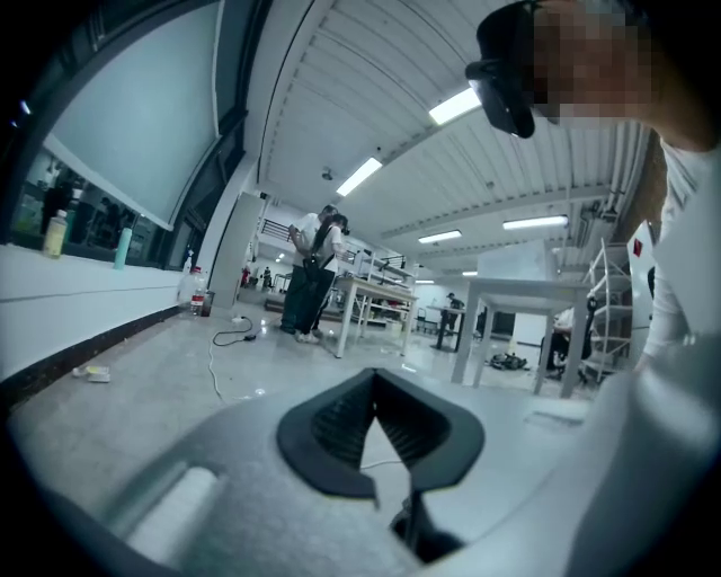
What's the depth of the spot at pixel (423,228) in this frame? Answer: ~3.81 metres.
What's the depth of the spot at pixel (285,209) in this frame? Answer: ~5.22 metres.
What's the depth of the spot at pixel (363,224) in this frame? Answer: ~4.61 metres.
